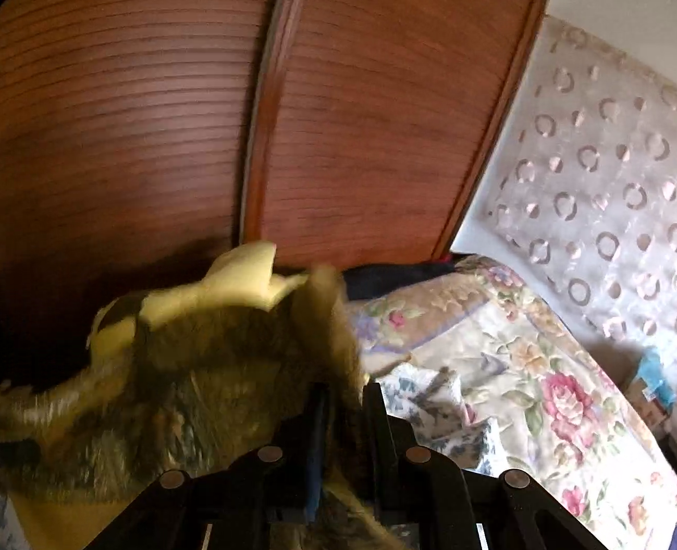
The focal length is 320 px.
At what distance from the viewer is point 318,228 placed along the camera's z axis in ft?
2.52

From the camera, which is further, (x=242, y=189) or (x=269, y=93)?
(x=242, y=189)

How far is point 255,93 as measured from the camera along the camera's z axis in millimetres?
510

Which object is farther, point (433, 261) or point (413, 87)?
point (433, 261)

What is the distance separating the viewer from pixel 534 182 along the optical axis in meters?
1.52

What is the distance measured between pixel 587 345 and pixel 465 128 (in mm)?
1377

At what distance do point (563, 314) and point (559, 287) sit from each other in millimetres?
153

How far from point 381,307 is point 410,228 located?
0.31 meters

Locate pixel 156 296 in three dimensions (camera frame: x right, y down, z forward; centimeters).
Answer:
(-26.4, 2.5, 41.8)

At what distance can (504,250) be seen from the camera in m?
1.76

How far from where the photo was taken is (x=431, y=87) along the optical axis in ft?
2.15

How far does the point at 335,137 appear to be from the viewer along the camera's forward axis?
24.95 inches

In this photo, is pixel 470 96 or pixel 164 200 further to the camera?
pixel 470 96

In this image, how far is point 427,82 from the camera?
63.9 centimetres

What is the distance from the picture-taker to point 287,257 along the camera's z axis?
0.77 meters

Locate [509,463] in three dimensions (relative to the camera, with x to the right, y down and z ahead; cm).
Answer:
(37.1, 39.5, 53.8)

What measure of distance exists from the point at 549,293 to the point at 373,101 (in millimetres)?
1505

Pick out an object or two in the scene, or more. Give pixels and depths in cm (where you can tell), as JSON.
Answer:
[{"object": "cloth", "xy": [201, 389]}, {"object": "rose-patterned quilt", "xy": [529, 373], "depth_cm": 77.6}]
